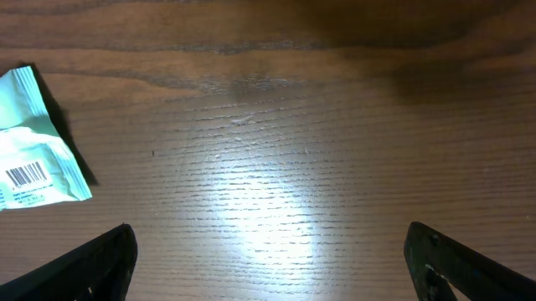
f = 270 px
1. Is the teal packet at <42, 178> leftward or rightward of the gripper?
left
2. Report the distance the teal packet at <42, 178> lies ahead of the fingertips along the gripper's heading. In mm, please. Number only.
72
